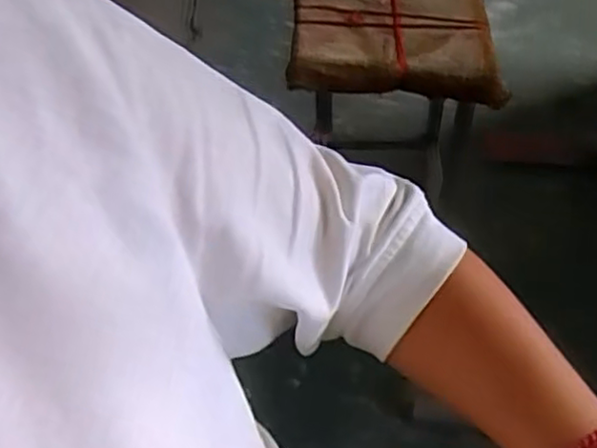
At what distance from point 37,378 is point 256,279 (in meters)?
0.098

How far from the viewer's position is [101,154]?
217 mm

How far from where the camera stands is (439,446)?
140.6 cm

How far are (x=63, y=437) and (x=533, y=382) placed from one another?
0.203m

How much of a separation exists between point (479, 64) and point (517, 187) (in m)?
0.733

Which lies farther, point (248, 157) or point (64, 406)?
point (248, 157)

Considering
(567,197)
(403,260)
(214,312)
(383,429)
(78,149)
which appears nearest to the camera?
(78,149)

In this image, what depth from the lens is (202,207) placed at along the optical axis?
0.255m

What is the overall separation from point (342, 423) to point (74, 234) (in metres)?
1.322

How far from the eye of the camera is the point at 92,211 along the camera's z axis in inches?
8.33

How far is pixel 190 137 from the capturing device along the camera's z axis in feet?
0.830

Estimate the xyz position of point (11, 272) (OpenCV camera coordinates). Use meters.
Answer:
(-0.071, 0.012, 0.188)

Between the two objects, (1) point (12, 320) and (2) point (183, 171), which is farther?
(2) point (183, 171)

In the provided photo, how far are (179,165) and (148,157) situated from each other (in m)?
0.016

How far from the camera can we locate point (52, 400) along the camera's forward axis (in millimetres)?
190

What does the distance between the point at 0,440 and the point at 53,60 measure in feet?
0.335

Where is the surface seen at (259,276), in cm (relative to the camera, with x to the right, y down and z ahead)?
(-1.4, 2.0, 27.1)

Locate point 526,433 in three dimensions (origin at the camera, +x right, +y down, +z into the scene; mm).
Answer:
(103, 95, 298)

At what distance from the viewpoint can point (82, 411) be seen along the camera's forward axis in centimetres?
19.5

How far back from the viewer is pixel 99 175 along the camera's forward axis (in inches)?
8.47

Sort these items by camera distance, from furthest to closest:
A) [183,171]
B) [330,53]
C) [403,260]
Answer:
[330,53]
[403,260]
[183,171]

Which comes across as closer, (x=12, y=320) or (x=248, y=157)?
(x=12, y=320)

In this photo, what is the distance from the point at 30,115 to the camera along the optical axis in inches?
7.90
